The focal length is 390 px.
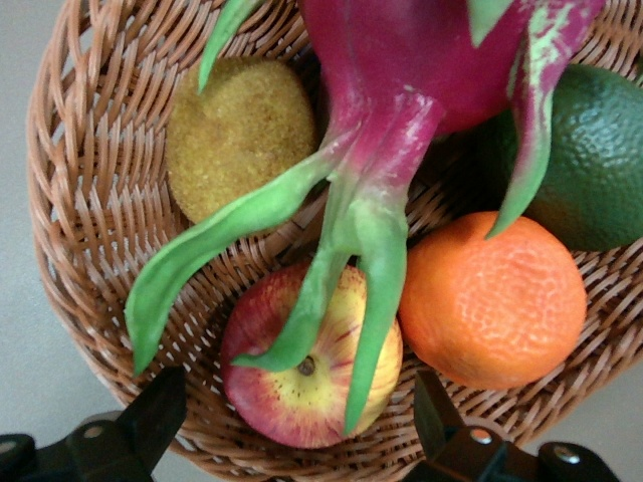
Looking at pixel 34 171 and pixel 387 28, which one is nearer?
pixel 387 28

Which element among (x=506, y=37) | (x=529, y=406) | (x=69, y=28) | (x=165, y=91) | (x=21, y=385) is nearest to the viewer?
(x=506, y=37)

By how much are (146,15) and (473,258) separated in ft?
0.451

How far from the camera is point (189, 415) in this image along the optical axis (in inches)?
6.01

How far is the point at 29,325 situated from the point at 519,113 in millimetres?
245

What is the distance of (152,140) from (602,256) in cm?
21.0

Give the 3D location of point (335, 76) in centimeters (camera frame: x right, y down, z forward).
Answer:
(0.3, -5.3, 12.3)

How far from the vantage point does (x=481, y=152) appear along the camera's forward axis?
0.541 feet

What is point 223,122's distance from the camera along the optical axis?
0.132 metres

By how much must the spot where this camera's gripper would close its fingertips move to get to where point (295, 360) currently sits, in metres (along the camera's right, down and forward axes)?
(0.001, -0.026, -0.042)

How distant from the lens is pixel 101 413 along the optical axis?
0.684 feet

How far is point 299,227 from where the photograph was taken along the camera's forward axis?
18.5cm

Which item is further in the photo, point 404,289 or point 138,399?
point 404,289

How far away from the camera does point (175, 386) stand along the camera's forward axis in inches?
5.53

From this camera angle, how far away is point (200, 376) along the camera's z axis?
16.4 cm

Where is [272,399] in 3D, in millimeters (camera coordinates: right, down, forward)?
(-19, 56, 140)

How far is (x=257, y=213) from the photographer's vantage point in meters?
0.112

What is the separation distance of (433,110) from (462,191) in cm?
9.5

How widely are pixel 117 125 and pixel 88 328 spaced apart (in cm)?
7.2

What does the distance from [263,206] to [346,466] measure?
0.122m

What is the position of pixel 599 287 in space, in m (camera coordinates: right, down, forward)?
(0.127, 0.020, 0.179)

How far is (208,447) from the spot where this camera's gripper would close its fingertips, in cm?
4.1

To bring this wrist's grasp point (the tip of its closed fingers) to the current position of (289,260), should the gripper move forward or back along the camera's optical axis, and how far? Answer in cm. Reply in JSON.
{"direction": "forward", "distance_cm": 2.5}

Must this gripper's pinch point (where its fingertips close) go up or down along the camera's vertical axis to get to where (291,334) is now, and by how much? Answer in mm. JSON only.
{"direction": "up", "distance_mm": 35}

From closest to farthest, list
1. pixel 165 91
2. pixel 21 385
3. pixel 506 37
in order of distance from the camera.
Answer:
pixel 506 37 → pixel 165 91 → pixel 21 385

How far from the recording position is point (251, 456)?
0.155 m

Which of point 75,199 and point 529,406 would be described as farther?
point 529,406
